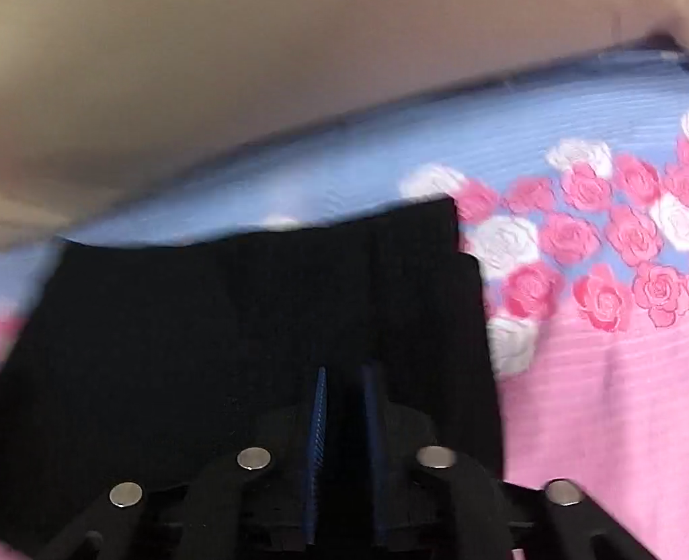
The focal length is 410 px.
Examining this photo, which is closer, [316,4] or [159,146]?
[316,4]

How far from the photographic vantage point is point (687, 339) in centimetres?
11.9

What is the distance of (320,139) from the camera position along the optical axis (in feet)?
0.847

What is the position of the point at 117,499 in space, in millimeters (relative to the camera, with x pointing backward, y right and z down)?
(-66, -45, 44)

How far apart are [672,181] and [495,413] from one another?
151mm

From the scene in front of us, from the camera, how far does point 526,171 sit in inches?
7.48

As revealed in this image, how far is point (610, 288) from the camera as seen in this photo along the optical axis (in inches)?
5.68

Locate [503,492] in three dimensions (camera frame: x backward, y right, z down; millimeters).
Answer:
(-75, 33, 44)

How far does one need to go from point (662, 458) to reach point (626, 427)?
0.061ft

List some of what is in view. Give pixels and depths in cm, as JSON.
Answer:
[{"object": "pants", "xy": [224, 335], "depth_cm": 17.6}, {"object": "rose-patterned sheet", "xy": [681, 395], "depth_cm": 10.9}]

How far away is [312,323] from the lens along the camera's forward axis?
0.540 feet

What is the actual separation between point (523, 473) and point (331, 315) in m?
0.093

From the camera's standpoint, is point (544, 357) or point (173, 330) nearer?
point (544, 357)

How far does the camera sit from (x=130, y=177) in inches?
11.63

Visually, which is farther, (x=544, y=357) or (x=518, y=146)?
(x=518, y=146)

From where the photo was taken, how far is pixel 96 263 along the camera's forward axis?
0.740ft

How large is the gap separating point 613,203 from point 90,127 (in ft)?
1.003

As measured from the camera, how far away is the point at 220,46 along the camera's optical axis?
0.179 metres
